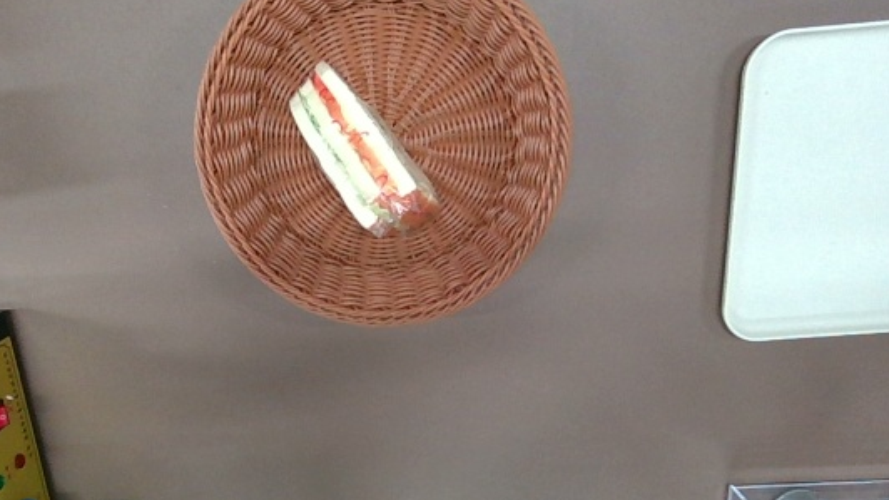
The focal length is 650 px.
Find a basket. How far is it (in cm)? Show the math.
Pixel: (500, 229)
Edge pixels: (194, 131), (570, 131)
Size in the image = 570 − 194 = 376 px
Actual size ≈ 29.0 cm
Distance from the camera = focal length × actual size ÷ size in the image = 650 × 29.0 ÷ 376 = 50.1 cm
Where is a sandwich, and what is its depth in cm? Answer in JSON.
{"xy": [361, 147], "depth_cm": 46.2}
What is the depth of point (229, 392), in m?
0.64
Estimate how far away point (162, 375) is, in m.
0.63
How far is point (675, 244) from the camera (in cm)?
57.5
